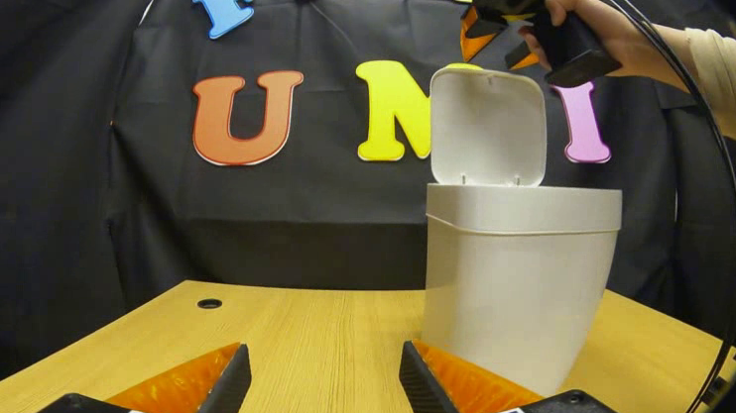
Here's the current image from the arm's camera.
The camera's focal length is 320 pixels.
Question: What's the depth of the point at (236,235) in this frame? No need to be exact.
Answer: 69 cm

Question: How far off is the point at (477,191) from whoever took this picture? No need to be exact.
Answer: 24 cm

Question: Let me check the distance from the point at (355,206) to the point at (466,272). No need to be exact.
Answer: 48 cm

Question: Looking at this photo, what's the depth of the point at (466,272)? No need to be exact.
Answer: 25 cm

